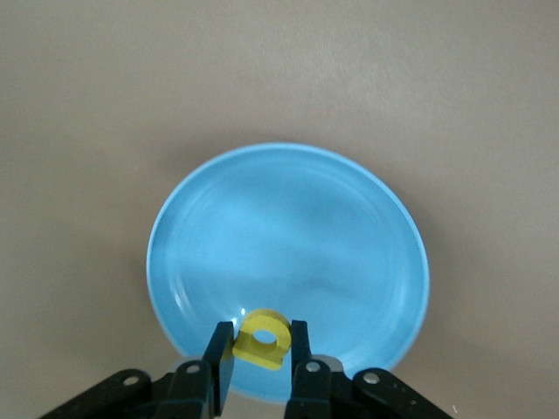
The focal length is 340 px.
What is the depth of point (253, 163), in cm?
22.7
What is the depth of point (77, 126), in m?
0.251
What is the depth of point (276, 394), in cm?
26.1
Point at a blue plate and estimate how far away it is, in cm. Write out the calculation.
Position in the image: (288, 236)
Endpoints: (149, 239), (428, 272)
Size in the image = √((428 − 149)² + (272 − 239)²) = 281 px
Real size ≈ 19.1 cm
Distance from the camera = focal length × real size / size in the image = 340 × 19.1 / 281 = 23.1 cm
